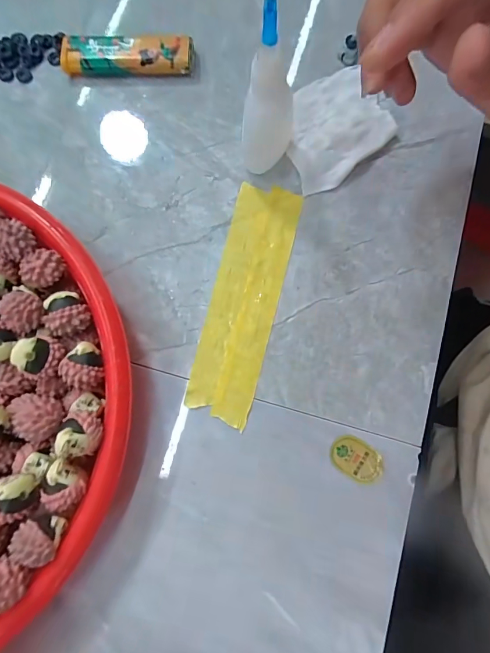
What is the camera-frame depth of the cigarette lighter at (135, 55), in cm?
22.5
